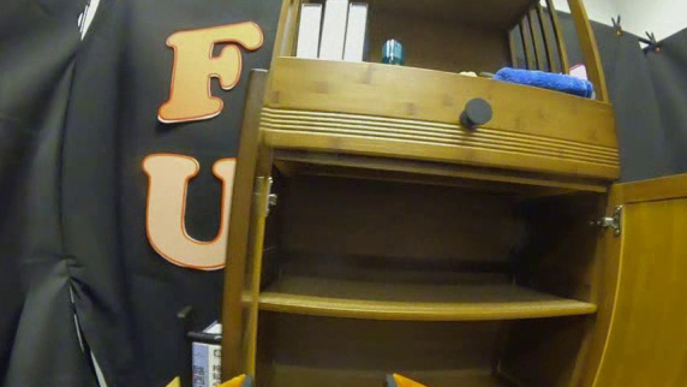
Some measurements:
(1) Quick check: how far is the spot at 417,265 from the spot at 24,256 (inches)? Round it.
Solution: 38in
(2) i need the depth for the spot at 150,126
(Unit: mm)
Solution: 951mm
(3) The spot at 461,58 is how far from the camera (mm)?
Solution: 969mm
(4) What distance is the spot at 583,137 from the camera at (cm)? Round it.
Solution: 52cm
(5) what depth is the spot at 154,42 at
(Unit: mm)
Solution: 979mm
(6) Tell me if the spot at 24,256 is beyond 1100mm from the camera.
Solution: no
